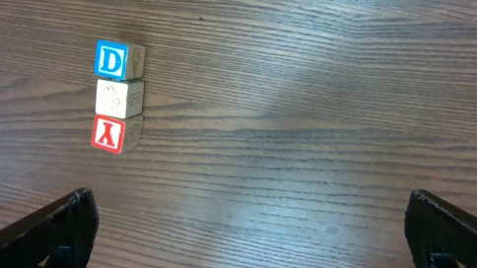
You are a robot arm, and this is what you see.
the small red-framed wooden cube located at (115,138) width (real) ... 3.9 cm
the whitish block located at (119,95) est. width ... 3.8 cm
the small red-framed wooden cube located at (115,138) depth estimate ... 27.7 cm
